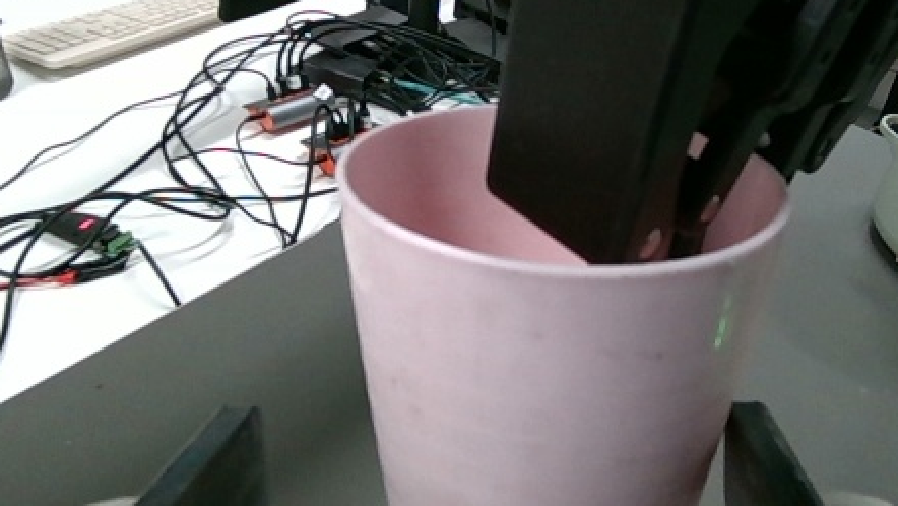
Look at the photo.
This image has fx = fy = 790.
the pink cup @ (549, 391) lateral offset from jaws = 1.1 centimeters to the right
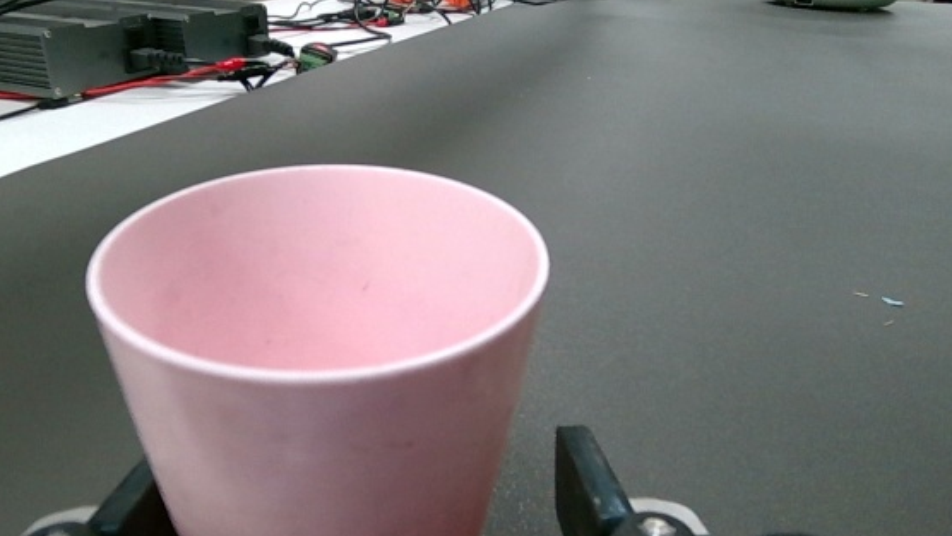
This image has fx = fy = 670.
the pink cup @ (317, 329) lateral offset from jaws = 1.4 centimeters to the left
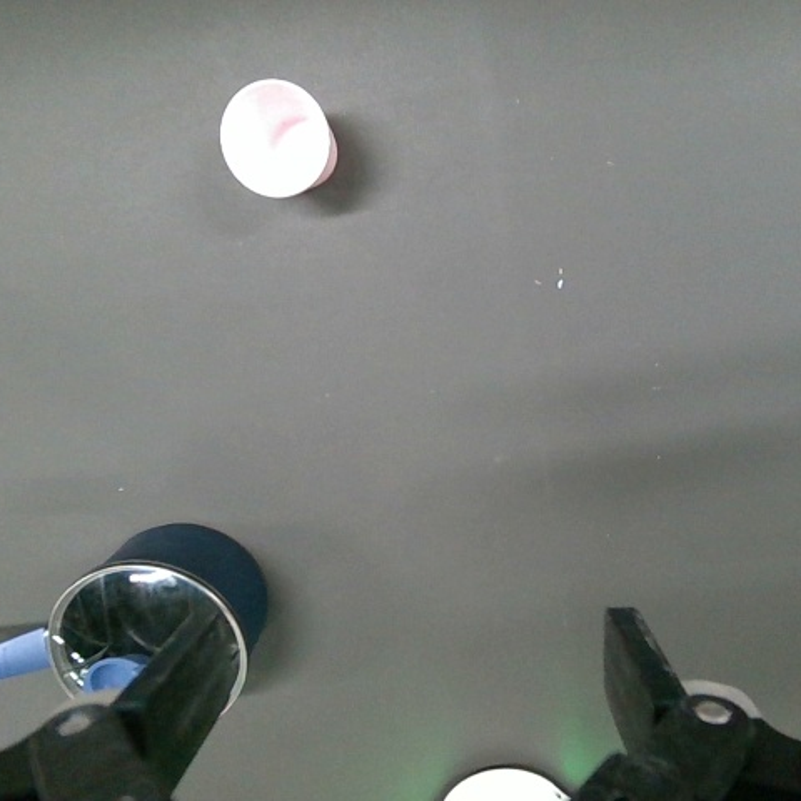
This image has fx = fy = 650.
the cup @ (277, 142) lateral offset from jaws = 12.2 centimeters to the left
